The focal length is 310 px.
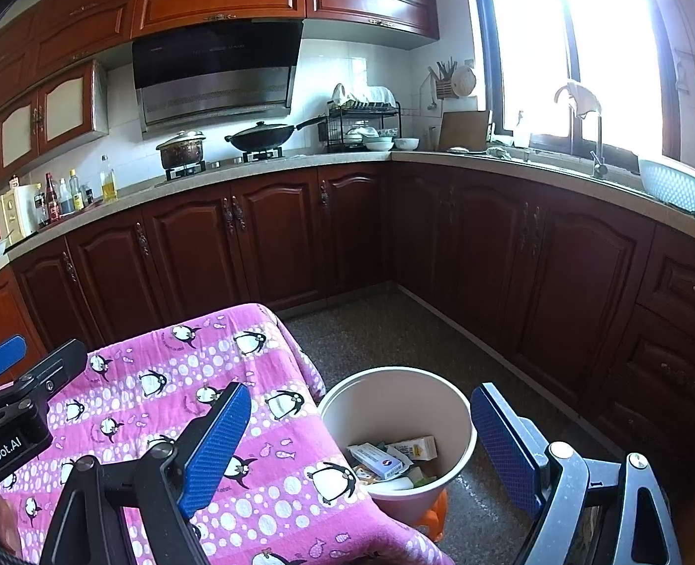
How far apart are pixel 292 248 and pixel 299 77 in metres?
1.126

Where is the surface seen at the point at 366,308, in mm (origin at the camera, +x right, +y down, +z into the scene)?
(100, 140, 1636)

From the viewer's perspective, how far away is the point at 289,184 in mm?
1305

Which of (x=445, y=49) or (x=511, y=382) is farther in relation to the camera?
(x=445, y=49)

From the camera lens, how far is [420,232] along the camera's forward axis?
141.5 cm

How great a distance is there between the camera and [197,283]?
1.275 metres

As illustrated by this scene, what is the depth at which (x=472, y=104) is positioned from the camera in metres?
1.477

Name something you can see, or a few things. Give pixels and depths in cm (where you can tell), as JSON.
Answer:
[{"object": "pink penguin cloth", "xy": [266, 430], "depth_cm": 35.0}, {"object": "orange stool", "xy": [435, 511]}, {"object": "beige trash bin", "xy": [398, 437], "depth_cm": 60.7}]

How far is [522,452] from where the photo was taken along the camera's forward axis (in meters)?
0.067

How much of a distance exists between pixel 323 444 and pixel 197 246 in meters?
1.140

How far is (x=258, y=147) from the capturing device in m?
1.383

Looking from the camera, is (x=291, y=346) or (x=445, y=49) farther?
(x=445, y=49)

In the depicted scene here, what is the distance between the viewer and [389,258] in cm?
169.9

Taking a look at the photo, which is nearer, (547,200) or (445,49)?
(547,200)

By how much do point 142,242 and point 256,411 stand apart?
109.5 cm

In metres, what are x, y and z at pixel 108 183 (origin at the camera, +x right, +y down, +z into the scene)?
(-1.246, -0.544, 1.168)

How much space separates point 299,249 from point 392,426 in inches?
40.42

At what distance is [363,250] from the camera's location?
162.0 centimetres
